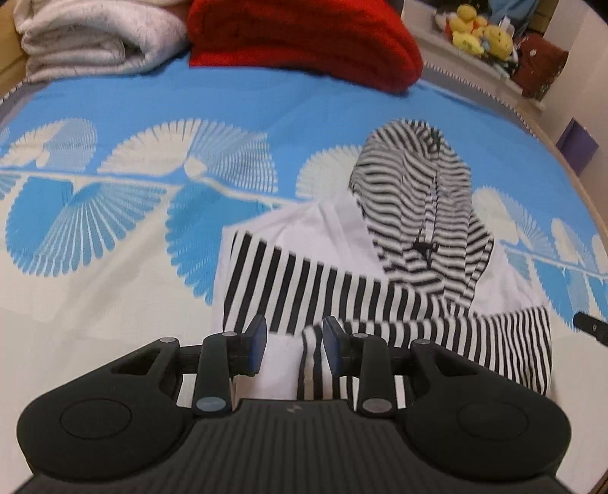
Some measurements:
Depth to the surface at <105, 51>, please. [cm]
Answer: ~42.1cm
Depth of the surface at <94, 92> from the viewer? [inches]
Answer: ~16.7in
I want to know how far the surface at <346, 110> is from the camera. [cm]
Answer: ~50.8cm
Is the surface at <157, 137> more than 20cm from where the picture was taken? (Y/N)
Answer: Y
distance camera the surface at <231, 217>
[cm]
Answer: ~31.4cm
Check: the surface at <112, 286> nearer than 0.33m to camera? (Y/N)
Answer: Y
